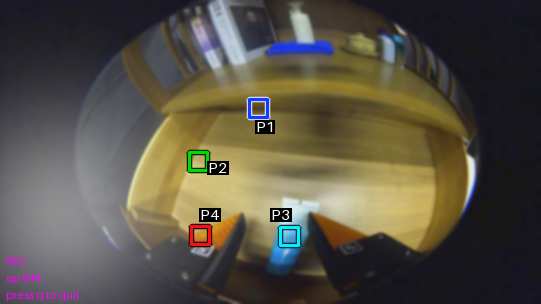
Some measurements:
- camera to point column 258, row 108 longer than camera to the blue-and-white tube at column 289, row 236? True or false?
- true
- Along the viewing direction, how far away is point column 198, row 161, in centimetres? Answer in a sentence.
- The distance from the camera to point column 198, row 161 is 23.4 centimeters.
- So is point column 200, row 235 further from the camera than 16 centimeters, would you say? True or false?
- false
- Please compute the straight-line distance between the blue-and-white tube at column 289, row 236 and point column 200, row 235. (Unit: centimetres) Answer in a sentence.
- The vector from the blue-and-white tube at column 289, row 236 to point column 200, row 235 has a length of 9.2 centimeters.
